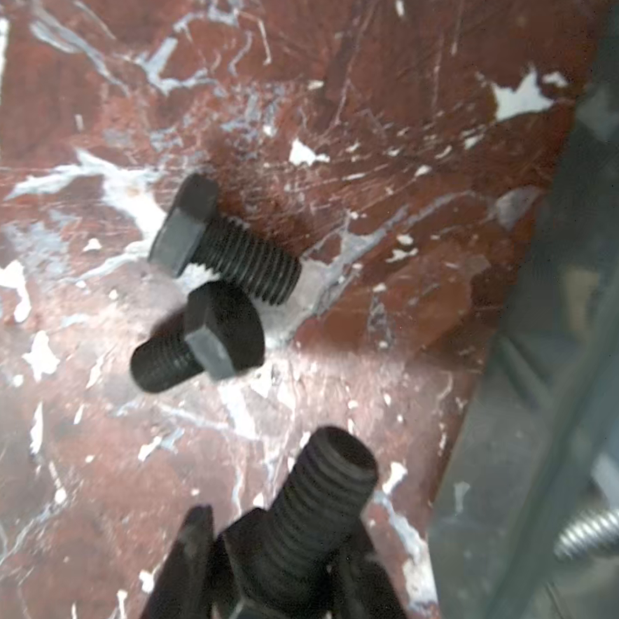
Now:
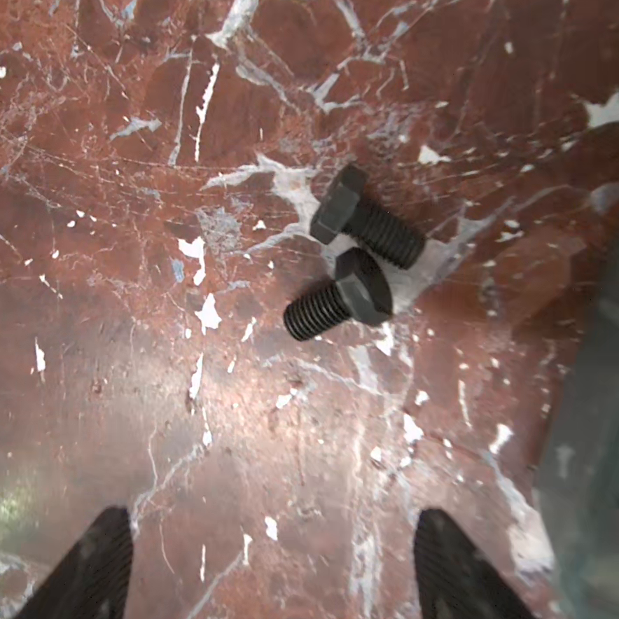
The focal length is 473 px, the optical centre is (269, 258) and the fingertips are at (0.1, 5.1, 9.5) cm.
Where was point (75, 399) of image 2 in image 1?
out of view
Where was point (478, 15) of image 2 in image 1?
out of view
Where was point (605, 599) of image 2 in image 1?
out of view
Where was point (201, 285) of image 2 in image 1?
[26, 321]
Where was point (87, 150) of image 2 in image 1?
out of view
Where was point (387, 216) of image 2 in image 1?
[249, 240]
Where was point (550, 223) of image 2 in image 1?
[448, 238]
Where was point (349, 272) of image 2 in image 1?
[201, 324]
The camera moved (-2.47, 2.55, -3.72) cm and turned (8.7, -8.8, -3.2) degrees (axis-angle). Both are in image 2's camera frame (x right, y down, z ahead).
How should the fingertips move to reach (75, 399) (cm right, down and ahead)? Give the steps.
Same point in image 1: out of view, so can't triangulate
Estimated depth ≈ 20.3 cm
Right of the camera ≈ -8.3 cm
Down from the camera ≈ 5.7 cm
From the fingertips = (right, down, depth) − fingertips = (-8.3, 5.7, 20.3) − (0.1, 5.1, 9.5) = (-8.4, 0.6, 10.8) cm
Between the fingers? no
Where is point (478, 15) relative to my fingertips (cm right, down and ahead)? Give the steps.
Same point in image 1: out of view, so can't triangulate
Estimated depth ≈ 14.3 cm
Right of the camera ≈ 6.3 cm
Down from the camera ≈ -6.8 cm
From the fingertips = (right, down, depth) − fingertips = (6.3, -6.8, 14.3) − (0.1, 5.1, 9.5) = (6.2, -11.9, 4.8) cm
Between the fingers? no
